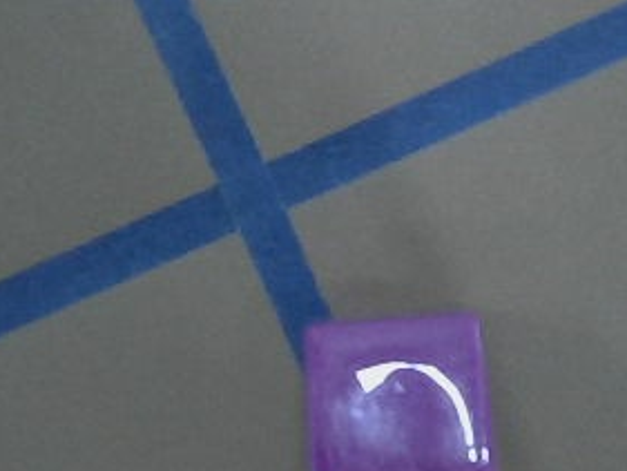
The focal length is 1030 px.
the spot at column 159, row 349 depth from viewpoint: 204 mm.
the spot at column 420, row 264 ↔ the spot at column 114, row 454 distance: 71 mm.
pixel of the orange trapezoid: No orange trapezoid in view.
the purple brick or the spot at column 155, row 112 in front: The purple brick.
